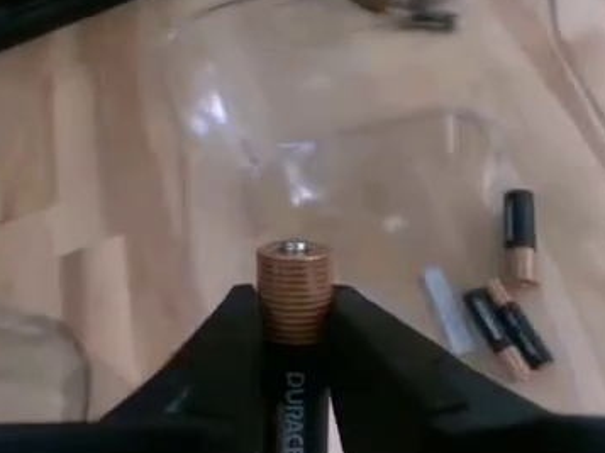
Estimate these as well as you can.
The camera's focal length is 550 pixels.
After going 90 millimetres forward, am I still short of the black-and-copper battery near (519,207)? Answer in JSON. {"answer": true}
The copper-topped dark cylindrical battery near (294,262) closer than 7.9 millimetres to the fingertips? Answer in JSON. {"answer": false}
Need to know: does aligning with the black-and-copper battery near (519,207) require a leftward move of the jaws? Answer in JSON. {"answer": false}
